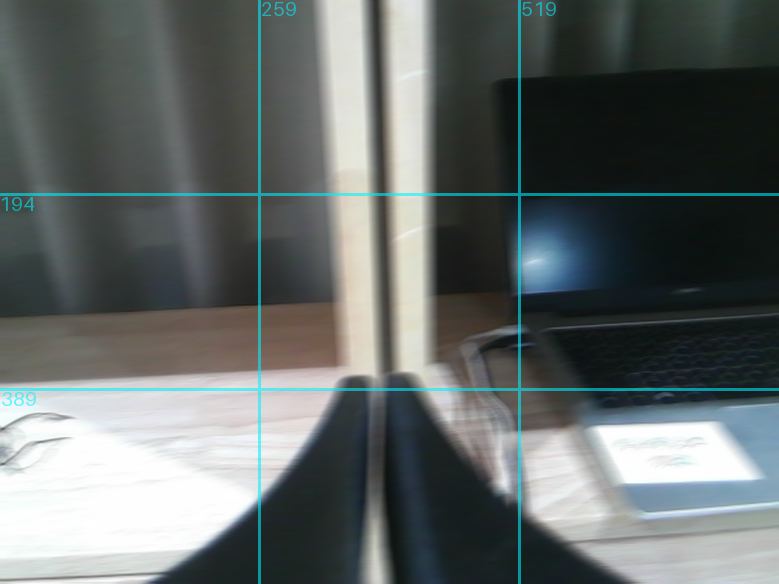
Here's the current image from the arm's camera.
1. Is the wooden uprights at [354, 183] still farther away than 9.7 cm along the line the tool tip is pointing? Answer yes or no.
yes
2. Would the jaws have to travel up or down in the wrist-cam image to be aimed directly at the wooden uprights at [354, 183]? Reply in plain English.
Up, in the camera frame.
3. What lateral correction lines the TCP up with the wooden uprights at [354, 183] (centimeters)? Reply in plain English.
0.7 cm left, approximately.
